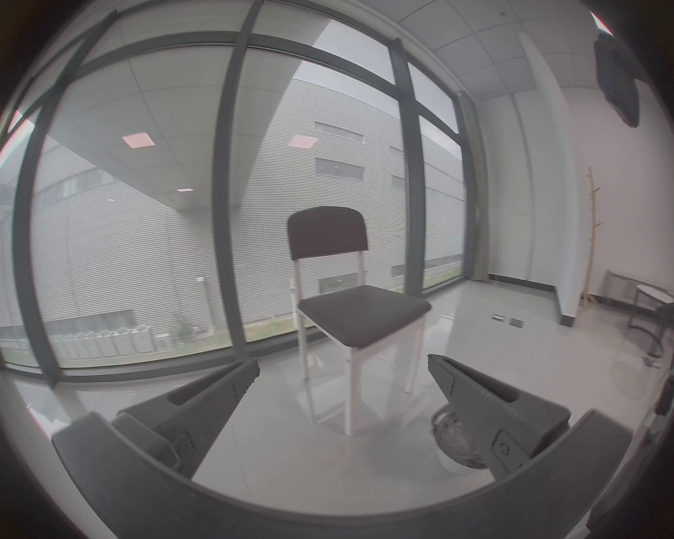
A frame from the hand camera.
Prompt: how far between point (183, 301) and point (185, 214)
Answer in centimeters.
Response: Estimated: 44.0 cm.

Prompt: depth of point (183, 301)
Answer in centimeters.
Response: It's about 75.6 cm away.

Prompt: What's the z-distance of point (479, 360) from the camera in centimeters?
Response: 80.8 cm or so.

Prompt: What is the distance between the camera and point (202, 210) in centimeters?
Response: Point (202, 210) sits about 75.1 cm away.

